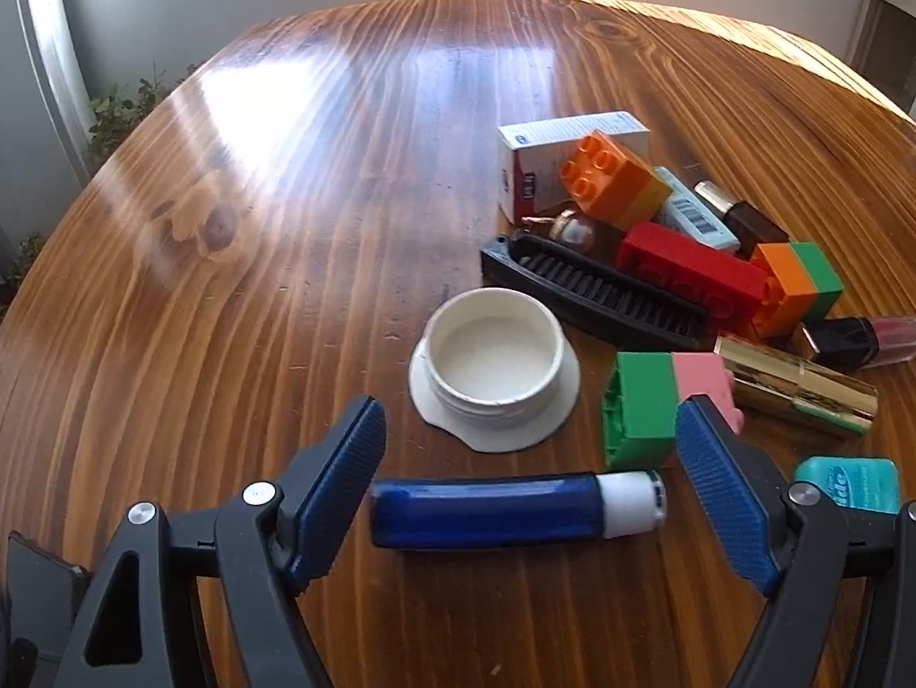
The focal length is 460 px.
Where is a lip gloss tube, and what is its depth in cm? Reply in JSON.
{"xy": [848, 345], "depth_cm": 16.3}
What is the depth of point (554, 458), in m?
0.154
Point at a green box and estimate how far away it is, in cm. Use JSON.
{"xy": [639, 404], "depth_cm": 13.6}
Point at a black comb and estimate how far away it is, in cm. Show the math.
Position in the image: (610, 304)
Edge pixels: (581, 329), (609, 266)
Span in the image = √((609 − 581)² + (329 − 266)²) = 69 px
Physical span ≈ 3.0 cm
Distance = focal length × physical span / span in the image = 460 × 3.0 / 69 = 20.0 cm
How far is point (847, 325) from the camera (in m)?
0.171
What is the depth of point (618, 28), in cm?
49.4
